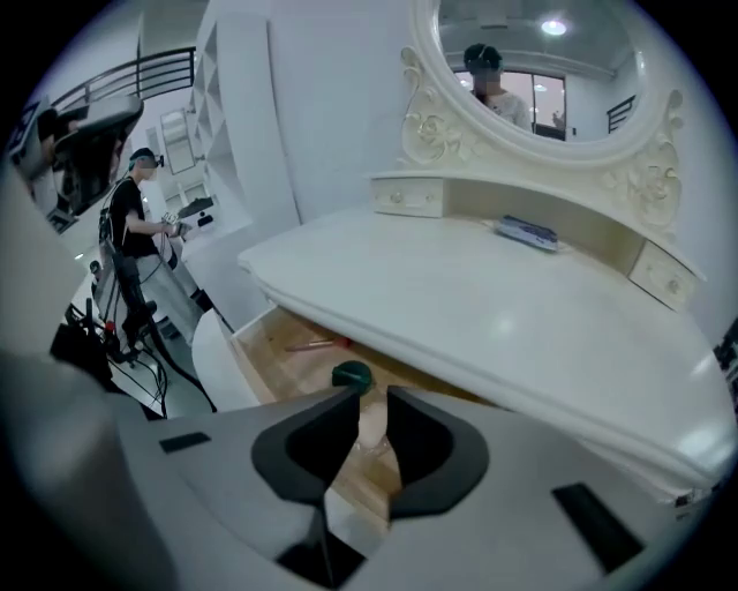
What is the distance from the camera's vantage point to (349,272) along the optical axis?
18.7 cm

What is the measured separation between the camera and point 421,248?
21.9 centimetres

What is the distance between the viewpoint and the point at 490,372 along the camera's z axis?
88mm

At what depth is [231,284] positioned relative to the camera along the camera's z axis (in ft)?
2.329

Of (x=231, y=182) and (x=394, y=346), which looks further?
(x=231, y=182)

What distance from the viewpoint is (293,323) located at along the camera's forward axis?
0.284 metres

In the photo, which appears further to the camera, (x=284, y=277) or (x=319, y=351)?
(x=319, y=351)

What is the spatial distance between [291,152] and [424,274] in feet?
3.002

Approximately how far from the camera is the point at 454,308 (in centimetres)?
13.0

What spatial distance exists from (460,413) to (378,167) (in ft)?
2.012

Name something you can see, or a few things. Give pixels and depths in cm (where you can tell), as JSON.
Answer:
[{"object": "drawer", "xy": [248, 348], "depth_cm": 22.8}, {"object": "person", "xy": [133, 232]}, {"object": "oval mirror", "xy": [542, 47]}, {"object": "green cap", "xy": [352, 375], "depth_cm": 22.5}, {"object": "pale bottle", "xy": [371, 431], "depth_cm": 18.0}, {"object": "red pencil", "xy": [313, 345], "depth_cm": 28.1}]

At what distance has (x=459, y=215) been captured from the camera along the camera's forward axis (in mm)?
337

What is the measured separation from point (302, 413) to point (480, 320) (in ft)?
0.422

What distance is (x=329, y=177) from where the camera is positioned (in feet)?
1.980

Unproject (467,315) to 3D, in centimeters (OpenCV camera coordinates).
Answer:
(7.4, 1.3, 12.3)

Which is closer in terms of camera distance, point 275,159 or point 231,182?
point 275,159

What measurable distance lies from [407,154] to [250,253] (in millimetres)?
432

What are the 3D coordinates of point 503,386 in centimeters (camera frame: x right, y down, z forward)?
(7.7, 5.1, 8.2)
